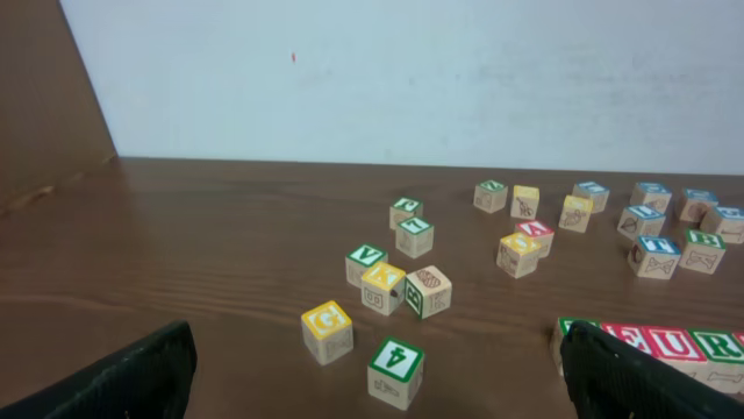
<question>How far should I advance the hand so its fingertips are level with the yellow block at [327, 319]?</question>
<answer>152 mm.</answer>
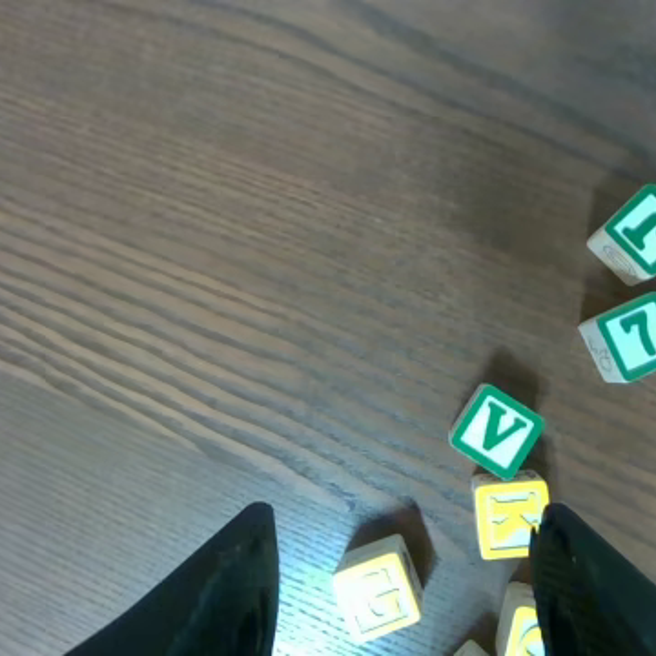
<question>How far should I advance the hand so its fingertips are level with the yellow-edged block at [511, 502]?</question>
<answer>118 mm.</answer>
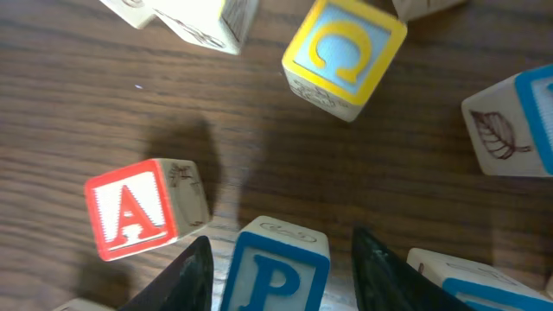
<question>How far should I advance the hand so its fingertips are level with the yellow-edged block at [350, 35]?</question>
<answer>24 mm.</answer>
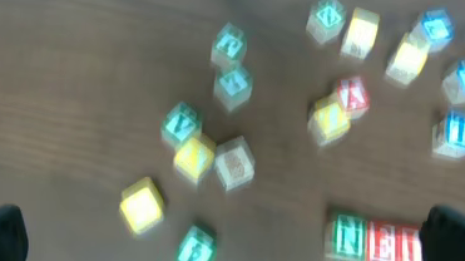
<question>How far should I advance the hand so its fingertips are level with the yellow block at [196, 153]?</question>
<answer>254 mm.</answer>
